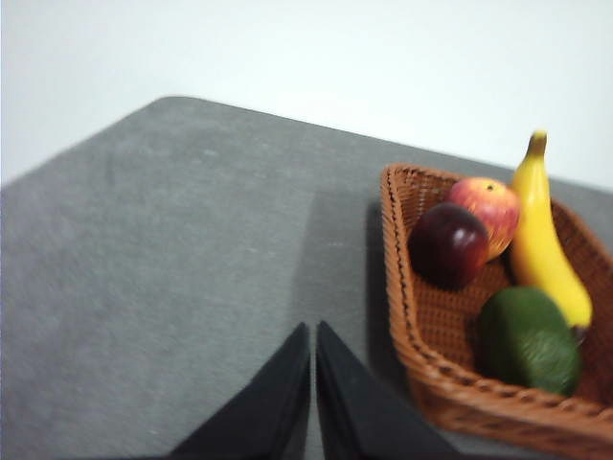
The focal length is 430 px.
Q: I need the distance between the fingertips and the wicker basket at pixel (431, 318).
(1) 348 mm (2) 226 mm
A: 2
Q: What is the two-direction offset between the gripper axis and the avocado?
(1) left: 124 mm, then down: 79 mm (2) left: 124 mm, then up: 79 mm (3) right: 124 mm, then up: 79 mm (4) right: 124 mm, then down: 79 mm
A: 4
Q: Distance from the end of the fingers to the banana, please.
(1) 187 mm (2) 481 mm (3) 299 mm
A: 3
